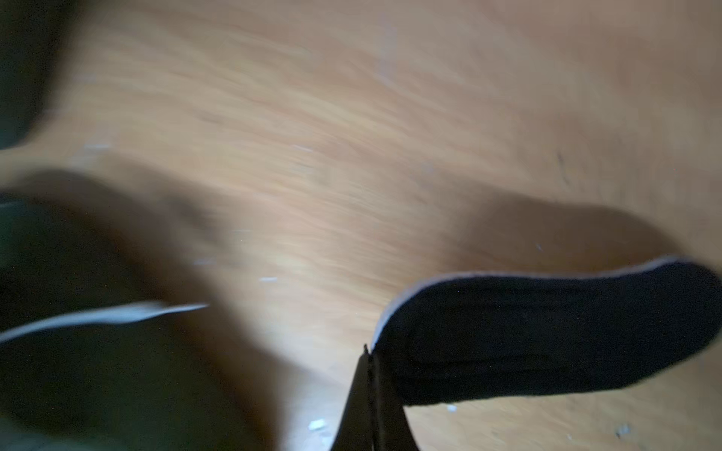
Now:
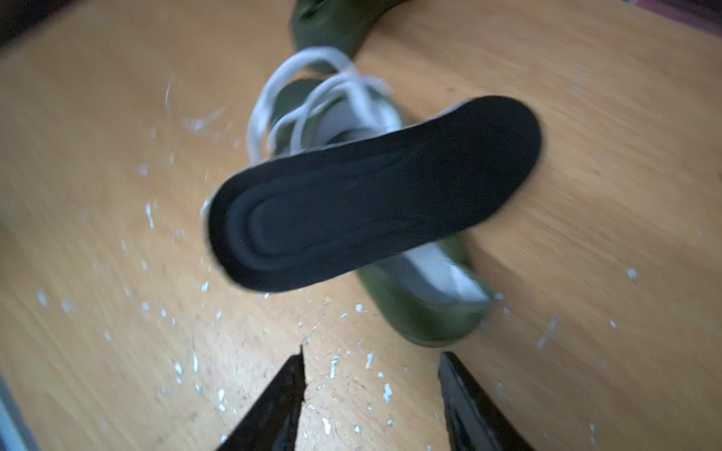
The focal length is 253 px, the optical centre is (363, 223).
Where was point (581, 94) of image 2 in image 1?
[390, 77]
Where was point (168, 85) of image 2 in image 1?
out of view
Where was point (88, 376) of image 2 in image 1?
out of view
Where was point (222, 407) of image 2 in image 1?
out of view
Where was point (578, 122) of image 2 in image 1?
[390, 126]
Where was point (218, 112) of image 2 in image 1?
out of view
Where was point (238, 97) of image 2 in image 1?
out of view
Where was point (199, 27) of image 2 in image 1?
out of view
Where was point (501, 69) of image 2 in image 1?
[280, 65]
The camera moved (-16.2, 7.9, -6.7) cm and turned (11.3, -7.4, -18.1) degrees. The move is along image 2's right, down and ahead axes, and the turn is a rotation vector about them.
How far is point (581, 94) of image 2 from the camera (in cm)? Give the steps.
Match in image 1: (390, 77)
Lens distortion: small, but non-square pixels can throw off triangulation
Depth ≈ 27.0 cm
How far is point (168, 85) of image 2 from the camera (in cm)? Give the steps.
Match in image 1: out of view, so can't triangulate
Depth ≈ 31.0 cm
